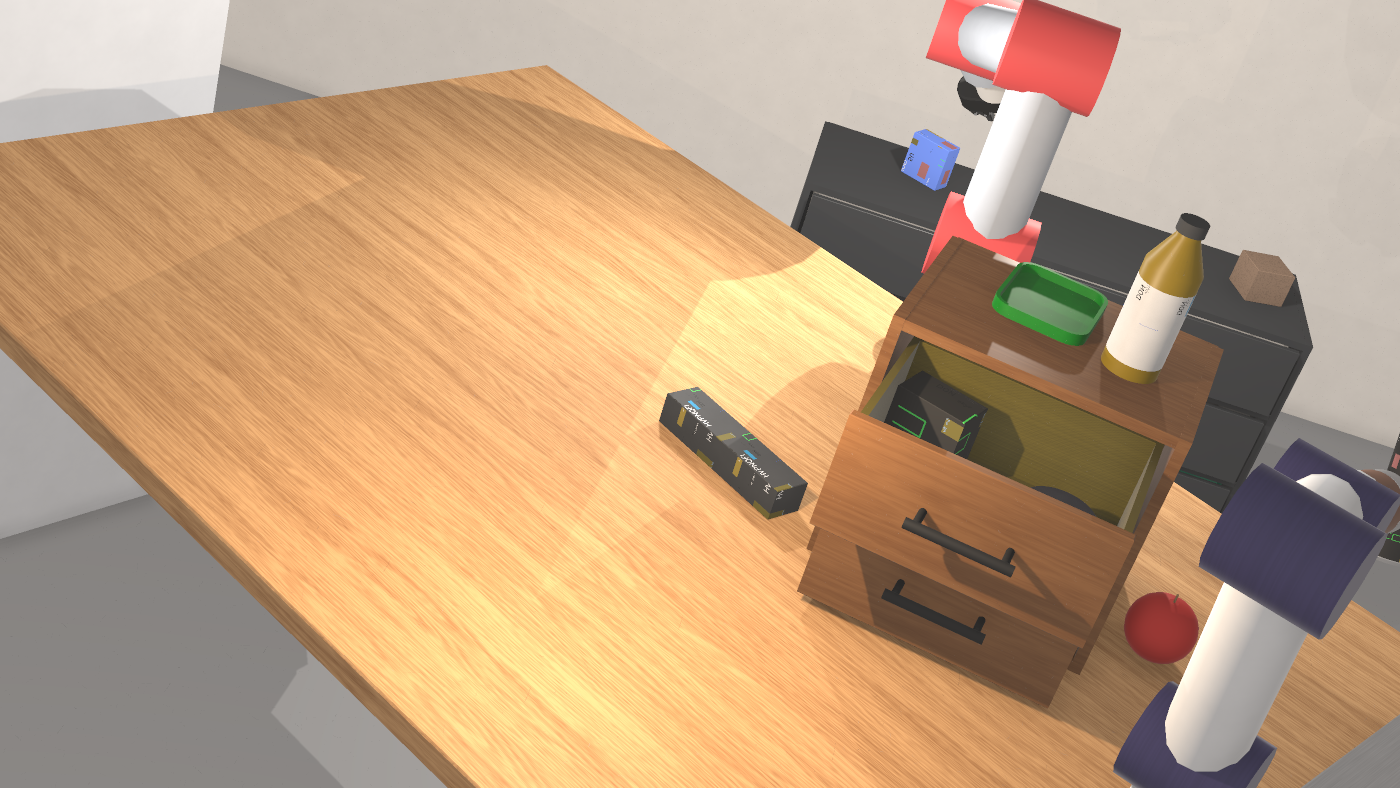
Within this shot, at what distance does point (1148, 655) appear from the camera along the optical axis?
1.996 meters

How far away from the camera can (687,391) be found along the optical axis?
2.156m

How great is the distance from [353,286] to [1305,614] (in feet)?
4.042

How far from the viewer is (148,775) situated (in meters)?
2.719

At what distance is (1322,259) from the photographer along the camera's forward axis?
4.482m

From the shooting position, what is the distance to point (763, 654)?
6.089 ft

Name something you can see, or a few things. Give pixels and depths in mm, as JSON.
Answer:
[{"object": "tray", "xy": [1050, 303], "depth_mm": 1989}, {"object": "box", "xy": [733, 452], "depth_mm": 2075}]

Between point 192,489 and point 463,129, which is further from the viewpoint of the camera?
point 463,129

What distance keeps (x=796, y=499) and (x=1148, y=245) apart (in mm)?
1552

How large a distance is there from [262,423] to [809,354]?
0.735 meters

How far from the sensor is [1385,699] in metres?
2.083

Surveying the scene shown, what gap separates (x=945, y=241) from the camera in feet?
7.651

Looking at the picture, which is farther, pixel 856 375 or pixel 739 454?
pixel 856 375

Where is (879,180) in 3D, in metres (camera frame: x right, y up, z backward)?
(0.313, 0.373, -3.321)

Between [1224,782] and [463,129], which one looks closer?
[1224,782]

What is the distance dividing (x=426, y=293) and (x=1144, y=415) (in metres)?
0.876

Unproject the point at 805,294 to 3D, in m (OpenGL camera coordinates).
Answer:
(0.140, 0.132, -2.523)

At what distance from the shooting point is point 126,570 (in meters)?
3.071
